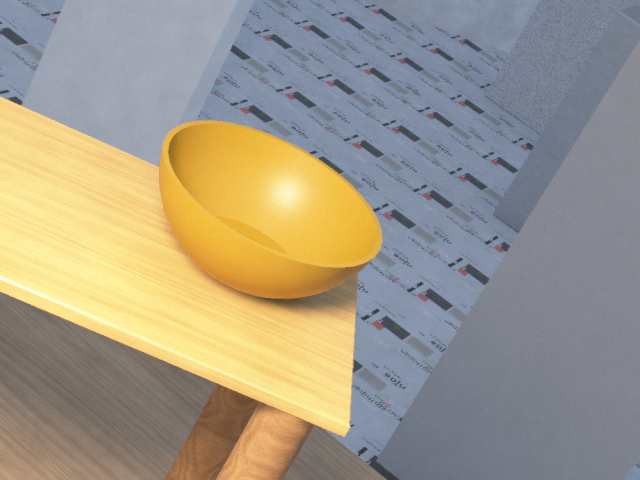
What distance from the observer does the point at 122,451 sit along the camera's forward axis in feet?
3.429

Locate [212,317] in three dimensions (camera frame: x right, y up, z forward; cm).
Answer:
(-5.2, -3.7, 74.5)

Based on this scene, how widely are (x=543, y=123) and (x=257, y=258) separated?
3.156 m

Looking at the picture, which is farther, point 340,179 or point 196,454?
point 196,454

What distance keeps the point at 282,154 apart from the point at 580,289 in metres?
1.367

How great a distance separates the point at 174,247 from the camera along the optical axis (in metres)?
0.782

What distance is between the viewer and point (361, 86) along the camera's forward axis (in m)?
3.567

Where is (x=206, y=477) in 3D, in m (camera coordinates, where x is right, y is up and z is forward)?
(-0.066, -0.139, 0.906)

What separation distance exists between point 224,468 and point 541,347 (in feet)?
4.843

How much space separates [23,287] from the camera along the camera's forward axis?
0.696m

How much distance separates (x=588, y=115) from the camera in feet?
10.350

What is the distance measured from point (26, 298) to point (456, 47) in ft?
11.357

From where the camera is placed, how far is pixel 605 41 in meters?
3.102

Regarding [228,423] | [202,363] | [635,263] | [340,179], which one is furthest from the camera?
[635,263]

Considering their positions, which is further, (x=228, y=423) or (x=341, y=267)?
(x=228, y=423)

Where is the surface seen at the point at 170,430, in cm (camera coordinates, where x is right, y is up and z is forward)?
(-10.5, -13.3, 108.8)

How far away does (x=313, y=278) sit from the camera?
74.2 centimetres

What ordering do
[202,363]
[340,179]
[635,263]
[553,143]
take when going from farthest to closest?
[553,143], [635,263], [340,179], [202,363]

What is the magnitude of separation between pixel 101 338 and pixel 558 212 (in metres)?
1.106

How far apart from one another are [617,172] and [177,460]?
4.183 ft

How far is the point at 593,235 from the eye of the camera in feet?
6.924

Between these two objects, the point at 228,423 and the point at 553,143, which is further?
the point at 553,143

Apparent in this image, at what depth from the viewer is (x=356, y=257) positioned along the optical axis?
79.2cm
